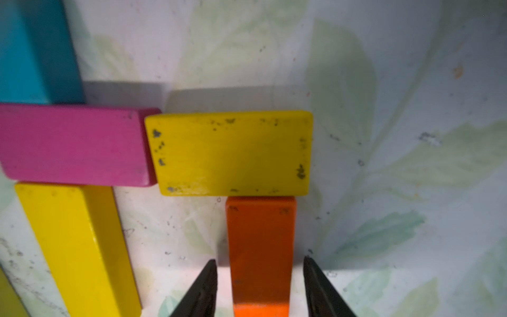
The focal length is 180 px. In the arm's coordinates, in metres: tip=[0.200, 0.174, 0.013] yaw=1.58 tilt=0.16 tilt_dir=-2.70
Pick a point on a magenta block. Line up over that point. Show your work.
Magenta block: at (74, 145)
Where the gripper would land: (255, 264)
Offset right in the image ≈ -0.067 m
Offset up in the image ≈ 0.062 m
Image right, in the arm's axes = (cos(yaw), sin(yaw)) = (cos(1.58), sin(1.58)) = (-0.009, 1.000)
Image up, in the arm's axes = (-sin(yaw), cos(yaw)) = (-1.000, -0.009)
Move = offset right × image right + offset up × image up = -0.067 × (-0.009, 1.000) + 0.062 × (-1.000, -0.009) = (-0.061, -0.068) m
New position = tip + move = (0.200, 0.174) + (-0.061, -0.068) = (0.139, 0.106) m
Distance to move = √((-0.061)² + (-0.068)²) = 0.091 m
Lined up already (within 0.02 m)? 0.091 ≥ 0.02, so no
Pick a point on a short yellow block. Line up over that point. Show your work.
Short yellow block: at (230, 153)
Where the gripper would land: (255, 264)
Offset right in the image ≈ -0.008 m
Offset up in the image ≈ 0.060 m
Image right, in the arm's axes = (cos(yaw), sin(yaw)) = (cos(1.58), sin(1.58)) = (-0.009, 1.000)
Image up, in the arm's axes = (-sin(yaw), cos(yaw)) = (-1.000, -0.009)
Move = offset right × image right + offset up × image up = -0.008 × (-0.009, 1.000) + 0.060 × (-1.000, -0.009) = (-0.060, -0.009) m
New position = tip + move = (0.200, 0.174) + (-0.060, -0.009) = (0.140, 0.165) m
Distance to move = √((-0.060)² + (-0.009)²) = 0.061 m
Lined up already (within 0.02 m)? 0.061 ≥ 0.02, so no
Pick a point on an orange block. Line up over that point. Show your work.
Orange block: at (260, 242)
Where the gripper would land: (255, 264)
Offset right in the image ≈ 0.003 m
Offset up in the image ≈ 0.024 m
Image right, in the arm's axes = (cos(yaw), sin(yaw)) = (cos(1.58), sin(1.58)) = (-0.009, 1.000)
Image up, in the arm's axes = (-sin(yaw), cos(yaw)) = (-1.000, -0.009)
Move = offset right × image right + offset up × image up = 0.003 × (-0.009, 1.000) + 0.024 × (-1.000, -0.009) = (-0.024, 0.003) m
New position = tip + move = (0.200, 0.174) + (-0.024, 0.003) = (0.176, 0.177) m
Distance to move = √((-0.024)² + 0.003²) = 0.024 m
Lined up already (within 0.02 m)? 0.024 ≥ 0.02, so no
